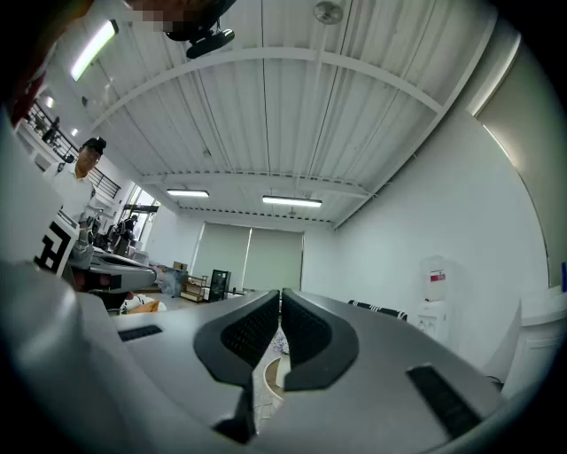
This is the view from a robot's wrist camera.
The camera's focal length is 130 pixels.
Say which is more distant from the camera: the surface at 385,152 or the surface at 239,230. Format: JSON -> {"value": "surface at 239,230"}
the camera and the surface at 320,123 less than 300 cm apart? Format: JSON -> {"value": true}
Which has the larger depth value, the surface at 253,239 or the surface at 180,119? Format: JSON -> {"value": "surface at 253,239"}
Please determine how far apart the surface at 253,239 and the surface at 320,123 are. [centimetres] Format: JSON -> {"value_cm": 367}
